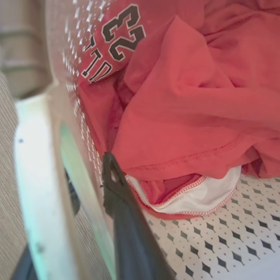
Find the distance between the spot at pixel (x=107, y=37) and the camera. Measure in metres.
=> About 0.129 metres
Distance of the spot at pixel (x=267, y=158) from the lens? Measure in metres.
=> About 0.186 metres
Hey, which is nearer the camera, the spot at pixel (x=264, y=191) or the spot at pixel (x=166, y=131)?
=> The spot at pixel (x=166, y=131)
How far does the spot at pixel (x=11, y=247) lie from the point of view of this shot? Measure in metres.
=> About 0.303 metres
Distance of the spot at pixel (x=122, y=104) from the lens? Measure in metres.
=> About 0.156 metres
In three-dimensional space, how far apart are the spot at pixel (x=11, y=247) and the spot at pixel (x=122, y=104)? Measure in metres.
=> About 0.343 metres
